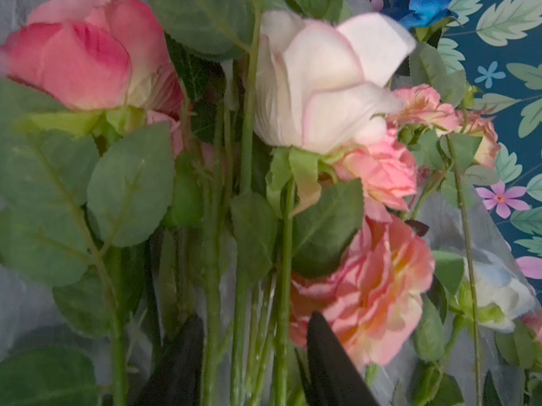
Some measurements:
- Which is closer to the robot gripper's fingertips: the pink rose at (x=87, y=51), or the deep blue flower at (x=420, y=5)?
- the pink rose
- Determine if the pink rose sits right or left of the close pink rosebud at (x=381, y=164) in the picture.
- left
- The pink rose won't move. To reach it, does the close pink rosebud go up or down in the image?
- up
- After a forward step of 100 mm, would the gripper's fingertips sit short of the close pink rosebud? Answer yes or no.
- no
